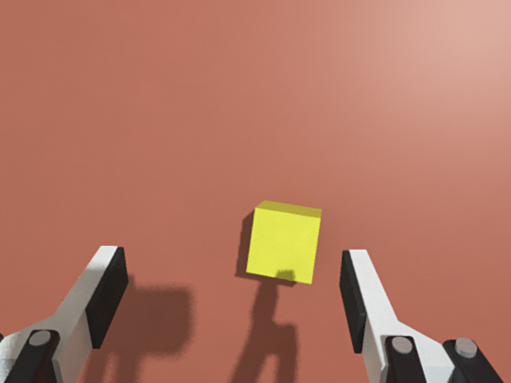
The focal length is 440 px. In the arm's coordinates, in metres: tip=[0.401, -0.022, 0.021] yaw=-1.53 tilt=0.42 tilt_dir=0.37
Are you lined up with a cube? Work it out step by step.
Cube: pixel (284, 241)
Where the gripper would land: (267, 224)
Offset right in the image ≈ 0.009 m
Offset up in the image ≈ -0.008 m
Image right, in the arm's axes = (cos(yaw), sin(yaw)) = (cos(-1.53), sin(-1.53)) = (0.041, -0.999)
Image up, in the arm's axes = (-sin(yaw), cos(yaw)) = (0.999, 0.041)
Move = offset right × image right + offset up × image up = 0.009 × (0.041, -0.999) + (-0.008) × (0.999, 0.041) = (-0.008, -0.009) m
Target = tip + move = (0.401, -0.022) + (-0.008, -0.009) = (0.393, -0.031) m
Distance to move = √((-0.008)² + (-0.009)²) = 0.012 m
Lined up (within 0.02 m)? 0.012 < 0.02, so yes
